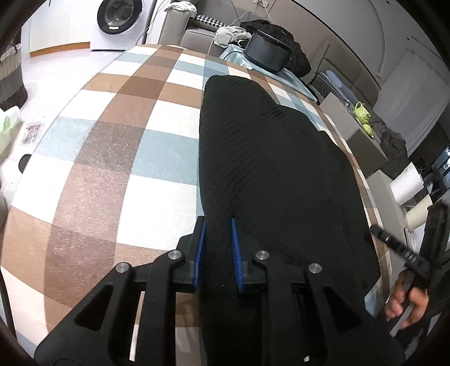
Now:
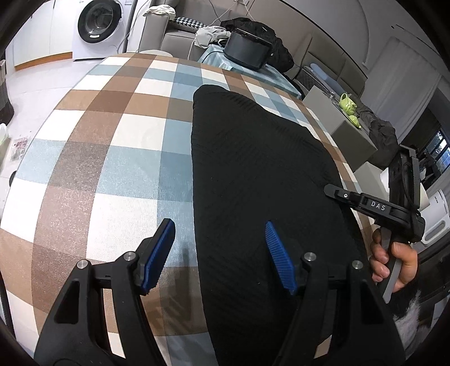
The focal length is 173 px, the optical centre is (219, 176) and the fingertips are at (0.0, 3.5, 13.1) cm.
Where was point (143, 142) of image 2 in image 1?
[179, 128]
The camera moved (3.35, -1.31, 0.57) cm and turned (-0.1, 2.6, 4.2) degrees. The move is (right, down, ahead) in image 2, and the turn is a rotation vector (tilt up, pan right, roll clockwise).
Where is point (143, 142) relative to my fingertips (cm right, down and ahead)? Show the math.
Match in image 1: (179, 128)
Lens distortion: too large to triangulate
Depth by eye ≈ 21.1 cm
Right of the camera ≈ -10.1 cm
Down from the camera ≈ -4.6 cm
From the fingertips = (right, down, depth) − fingertips = (-10.1, -4.6, 21.1) − (0.0, 3.5, 13.1) = (-10.1, -8.1, 8.0) cm
If I closed now, would that point be between the fingertips? no
